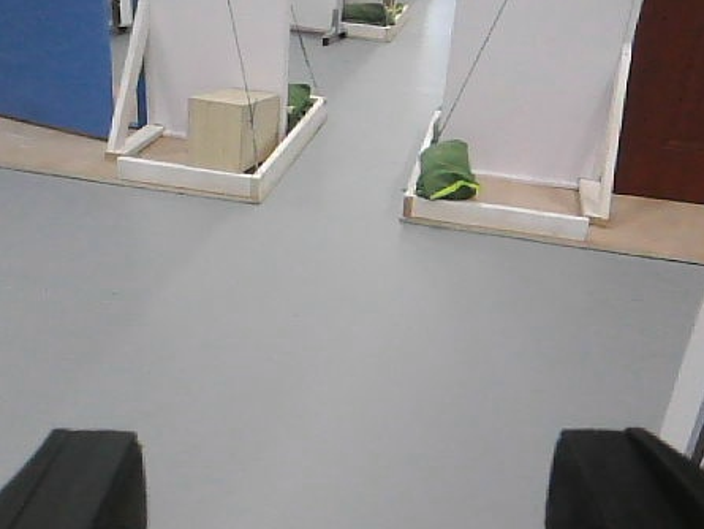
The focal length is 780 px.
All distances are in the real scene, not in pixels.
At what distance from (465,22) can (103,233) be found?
1553 millimetres

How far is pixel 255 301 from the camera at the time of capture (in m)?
2.21

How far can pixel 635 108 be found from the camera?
119.91 inches

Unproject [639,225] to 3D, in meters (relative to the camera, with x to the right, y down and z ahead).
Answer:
(1.062, -0.143, 2.921)

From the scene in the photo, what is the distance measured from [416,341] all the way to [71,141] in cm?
190.5

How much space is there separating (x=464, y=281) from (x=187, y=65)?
158.2 centimetres

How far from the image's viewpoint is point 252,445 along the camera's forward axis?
1.65 meters

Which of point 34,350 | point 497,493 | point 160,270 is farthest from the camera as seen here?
point 160,270

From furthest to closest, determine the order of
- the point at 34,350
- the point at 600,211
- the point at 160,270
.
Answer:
the point at 600,211, the point at 160,270, the point at 34,350

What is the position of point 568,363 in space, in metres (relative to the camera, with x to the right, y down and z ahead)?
(0.564, 0.258, 2.051)

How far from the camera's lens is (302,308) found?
7.195ft

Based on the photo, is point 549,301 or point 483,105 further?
point 483,105

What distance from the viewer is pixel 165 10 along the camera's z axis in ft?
10.43

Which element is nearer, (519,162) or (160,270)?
(160,270)

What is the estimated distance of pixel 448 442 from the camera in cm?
171.3

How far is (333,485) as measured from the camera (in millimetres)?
1559

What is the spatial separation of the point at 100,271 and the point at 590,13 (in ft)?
6.44

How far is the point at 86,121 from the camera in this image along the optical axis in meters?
3.29

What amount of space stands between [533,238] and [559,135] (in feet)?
2.00

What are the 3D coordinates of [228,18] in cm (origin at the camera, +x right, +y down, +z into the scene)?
(-48.7, -97.4, 313.9)

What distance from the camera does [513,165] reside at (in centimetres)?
322.0

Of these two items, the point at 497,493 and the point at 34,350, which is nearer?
the point at 497,493

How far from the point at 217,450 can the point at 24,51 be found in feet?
7.66
